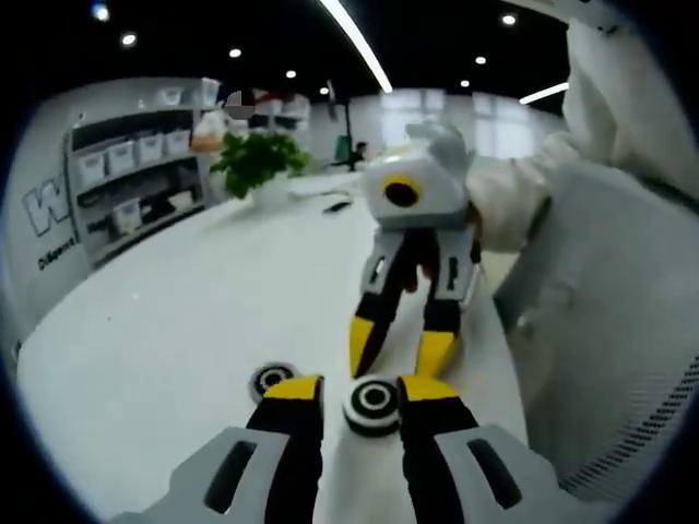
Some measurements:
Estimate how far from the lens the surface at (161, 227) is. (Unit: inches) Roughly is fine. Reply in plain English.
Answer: Estimated at 72 in.
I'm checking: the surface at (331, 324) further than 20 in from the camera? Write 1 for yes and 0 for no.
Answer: 0
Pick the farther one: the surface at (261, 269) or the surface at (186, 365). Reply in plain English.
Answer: The surface at (261, 269) is the farther one.
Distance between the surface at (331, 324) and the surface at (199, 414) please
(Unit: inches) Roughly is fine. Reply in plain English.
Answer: They're about 6 in apart.
